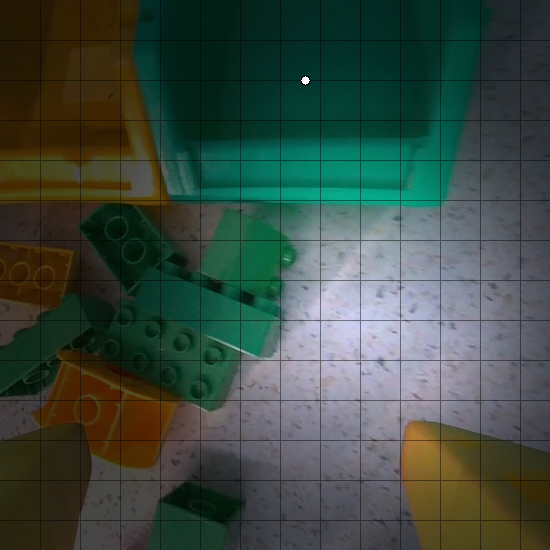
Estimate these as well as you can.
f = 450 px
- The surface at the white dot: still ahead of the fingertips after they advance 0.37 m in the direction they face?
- no
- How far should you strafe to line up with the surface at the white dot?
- About 0.033 m to the right.
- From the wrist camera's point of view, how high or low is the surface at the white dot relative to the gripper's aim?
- 0.062 m up in the tool frame.
